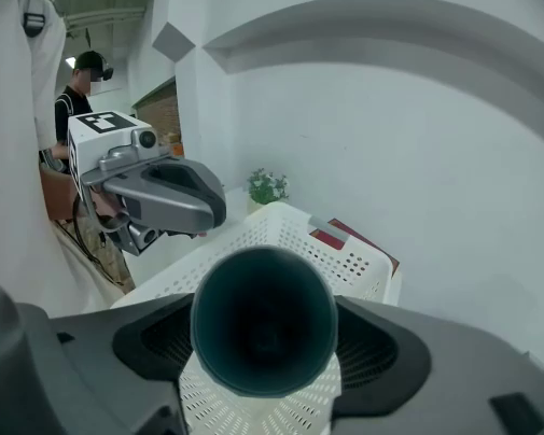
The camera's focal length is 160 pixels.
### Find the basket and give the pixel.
[354, 257]

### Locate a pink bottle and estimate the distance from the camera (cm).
I can't answer that: there isn't a pink bottle in the photo.

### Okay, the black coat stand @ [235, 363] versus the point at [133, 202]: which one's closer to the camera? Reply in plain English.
I can't answer that: there isn't a black coat stand in the photo.

